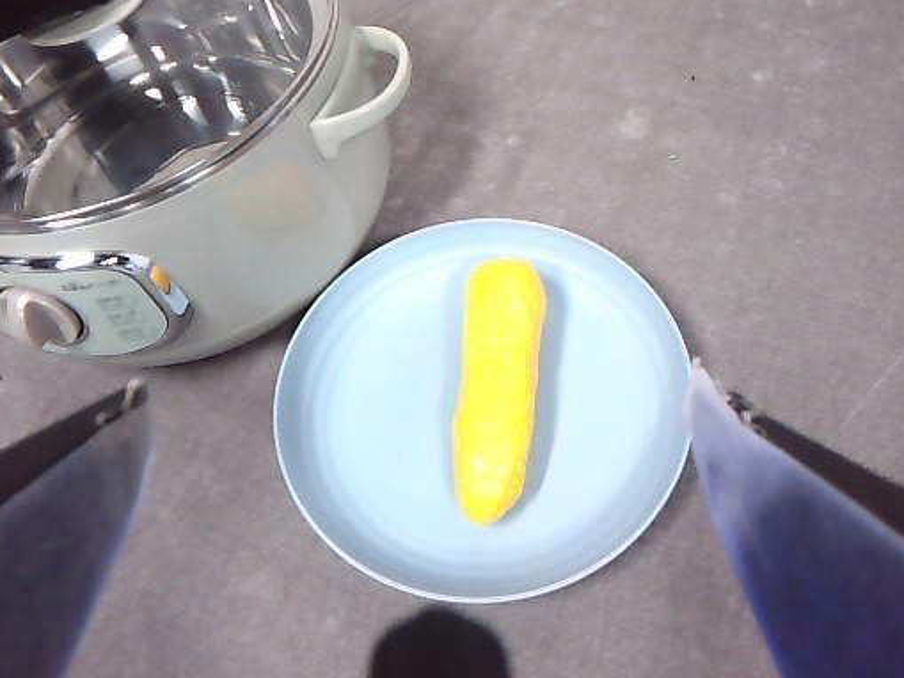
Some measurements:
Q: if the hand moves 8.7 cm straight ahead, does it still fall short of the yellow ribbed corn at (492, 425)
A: Yes.
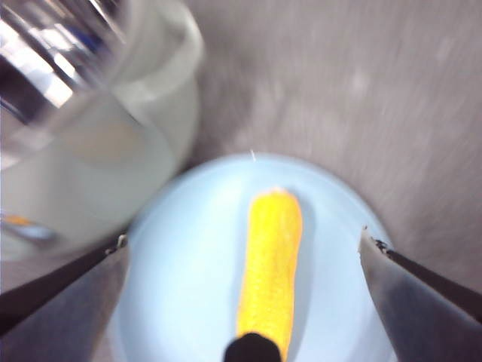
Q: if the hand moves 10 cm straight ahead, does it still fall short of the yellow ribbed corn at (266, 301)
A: No.
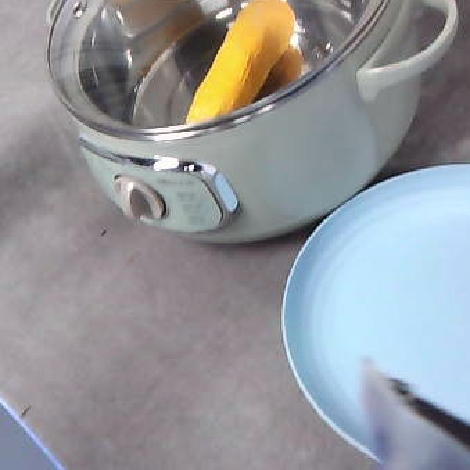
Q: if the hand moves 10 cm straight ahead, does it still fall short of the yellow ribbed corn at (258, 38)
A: Yes.
